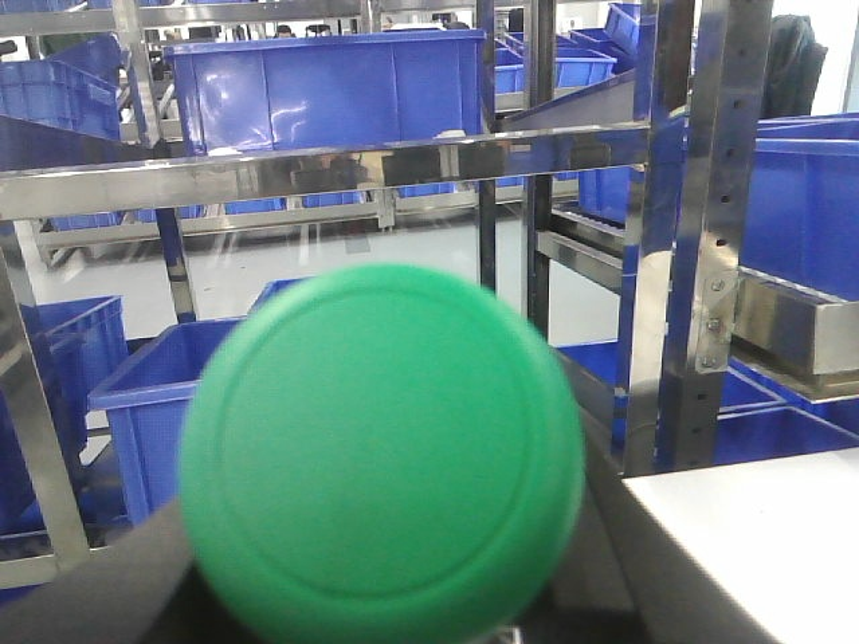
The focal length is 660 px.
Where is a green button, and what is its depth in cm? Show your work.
Position in the image: (383, 456)
Edge pixels: (180, 453), (583, 453)
Size in the image = 583 − 180 = 403 px
Actual size ≈ 4.4 cm
Distance from the camera = focal length × actual size / size in the image = 660 × 4.4 / 403 = 7.2 cm
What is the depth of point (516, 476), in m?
0.07
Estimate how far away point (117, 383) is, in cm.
72.5
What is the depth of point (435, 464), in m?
0.07
